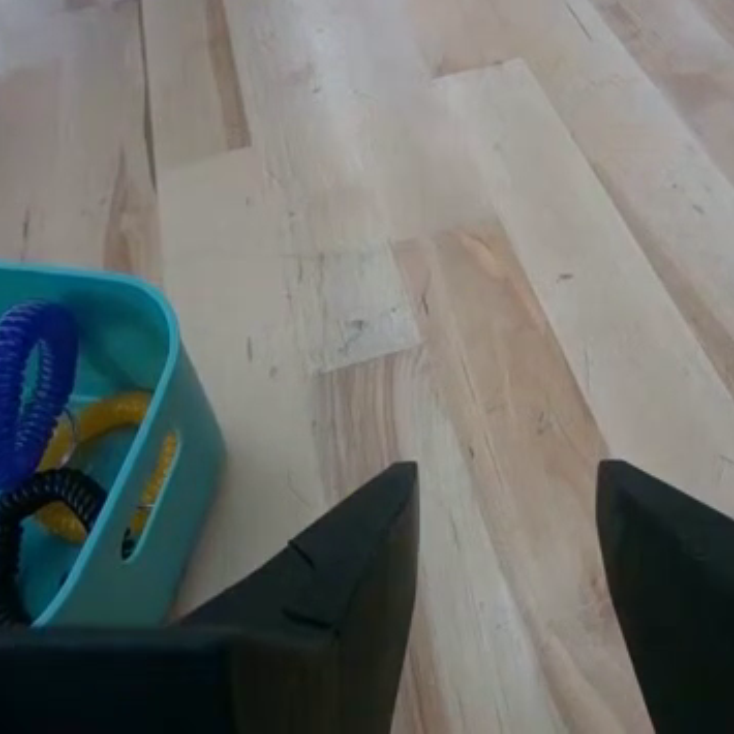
[request] If someone accidentally deleted half the image and the yellow coil at (116, 412) vanished, which half went, right or left?
[reply] left
[request] Would the yellow coil at (116, 412) mostly fit inside a crop of the image's left half?
[reply] yes
